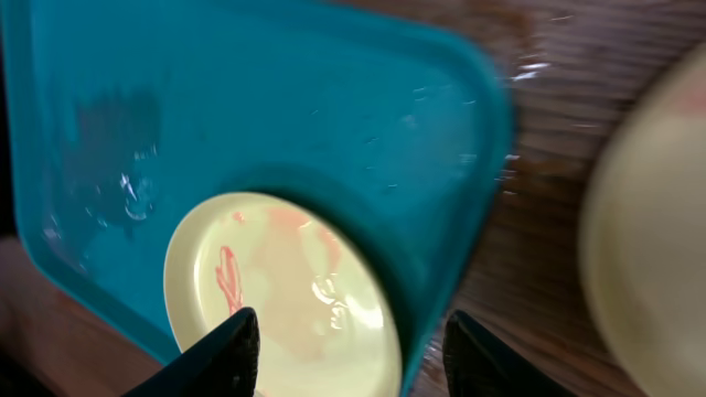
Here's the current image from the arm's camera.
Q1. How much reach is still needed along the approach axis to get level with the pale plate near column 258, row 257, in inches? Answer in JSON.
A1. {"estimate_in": 5.5}

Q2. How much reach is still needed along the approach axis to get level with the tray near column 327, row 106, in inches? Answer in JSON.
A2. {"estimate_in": 5.5}

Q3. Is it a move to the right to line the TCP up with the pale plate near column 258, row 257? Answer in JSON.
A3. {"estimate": false}

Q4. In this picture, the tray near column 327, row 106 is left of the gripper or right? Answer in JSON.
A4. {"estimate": "left"}

